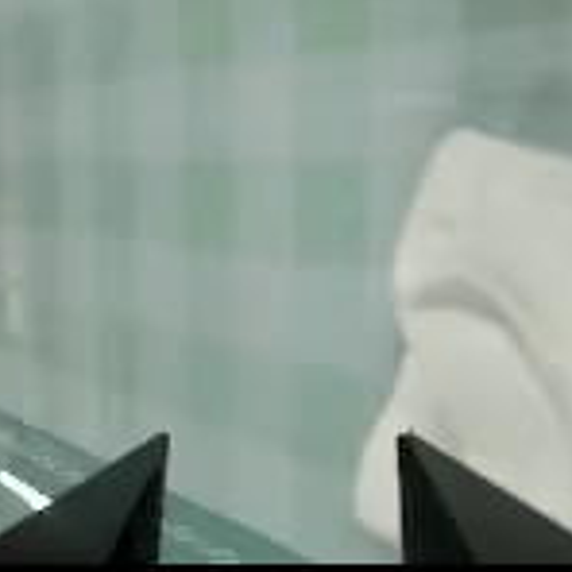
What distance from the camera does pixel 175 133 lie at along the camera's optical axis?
15.71 inches

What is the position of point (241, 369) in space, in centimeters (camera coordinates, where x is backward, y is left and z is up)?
(-37.4, 1.9, -3.5)

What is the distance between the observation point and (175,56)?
396 mm

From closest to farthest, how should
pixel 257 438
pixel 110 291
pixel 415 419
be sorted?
pixel 415 419 < pixel 257 438 < pixel 110 291

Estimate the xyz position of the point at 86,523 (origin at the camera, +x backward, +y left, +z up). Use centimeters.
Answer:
(-14.4, 3.2, -3.9)

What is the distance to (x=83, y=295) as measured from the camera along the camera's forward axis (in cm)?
47.3

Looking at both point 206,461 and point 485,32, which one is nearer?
point 485,32

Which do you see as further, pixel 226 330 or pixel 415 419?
pixel 226 330

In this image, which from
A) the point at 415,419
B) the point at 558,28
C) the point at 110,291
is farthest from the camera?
the point at 110,291

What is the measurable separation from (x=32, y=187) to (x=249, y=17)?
0.688ft

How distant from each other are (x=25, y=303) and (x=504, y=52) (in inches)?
13.86

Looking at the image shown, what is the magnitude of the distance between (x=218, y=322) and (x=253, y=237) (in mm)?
45

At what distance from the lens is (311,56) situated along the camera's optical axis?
1.075ft

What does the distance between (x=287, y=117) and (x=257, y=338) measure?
0.090m

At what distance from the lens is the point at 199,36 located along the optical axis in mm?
381

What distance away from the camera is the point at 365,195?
31.4 cm

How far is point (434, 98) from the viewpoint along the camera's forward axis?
28.7 centimetres

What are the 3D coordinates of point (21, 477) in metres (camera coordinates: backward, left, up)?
(-0.543, 0.163, -0.118)

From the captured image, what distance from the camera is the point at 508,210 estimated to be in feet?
0.883

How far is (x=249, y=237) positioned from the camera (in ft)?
1.195

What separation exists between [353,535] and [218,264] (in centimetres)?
12.6

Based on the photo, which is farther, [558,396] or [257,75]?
[257,75]

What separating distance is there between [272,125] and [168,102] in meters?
0.076
